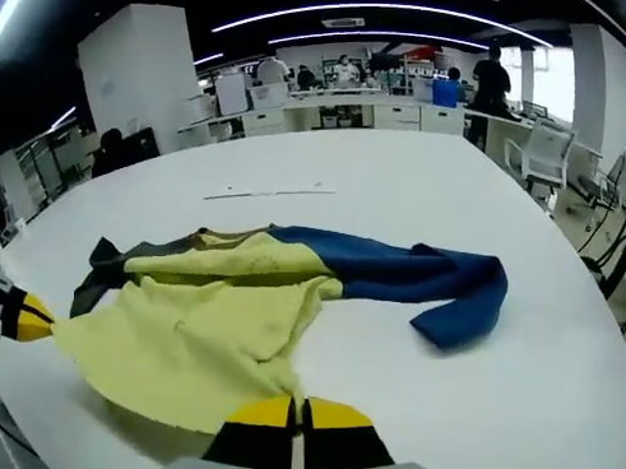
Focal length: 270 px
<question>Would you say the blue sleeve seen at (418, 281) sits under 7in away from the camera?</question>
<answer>no</answer>
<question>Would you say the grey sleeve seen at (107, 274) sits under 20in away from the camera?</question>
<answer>yes</answer>
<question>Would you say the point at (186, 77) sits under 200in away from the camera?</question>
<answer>yes</answer>
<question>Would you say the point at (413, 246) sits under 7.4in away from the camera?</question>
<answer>no</answer>
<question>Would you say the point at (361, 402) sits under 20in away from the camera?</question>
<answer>yes</answer>
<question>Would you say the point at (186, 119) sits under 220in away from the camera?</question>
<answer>yes</answer>
